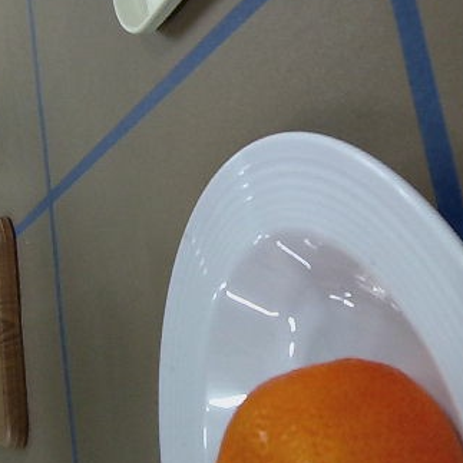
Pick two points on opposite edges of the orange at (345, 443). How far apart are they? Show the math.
Real size ≈ 6.3 cm
Edges: (222, 443), (460, 443)
Size in pixels = 460 - 222 = 238 px
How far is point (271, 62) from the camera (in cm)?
27.3
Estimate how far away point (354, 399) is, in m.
0.163
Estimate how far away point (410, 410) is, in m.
0.161
